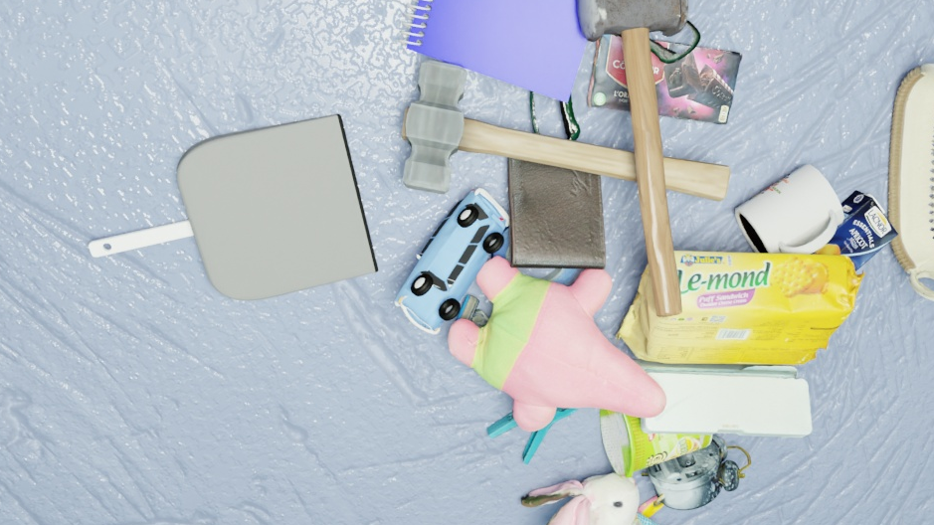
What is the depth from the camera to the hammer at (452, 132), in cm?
89.4
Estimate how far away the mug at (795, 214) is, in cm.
97.6
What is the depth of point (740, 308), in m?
0.94
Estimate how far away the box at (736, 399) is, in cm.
102.6
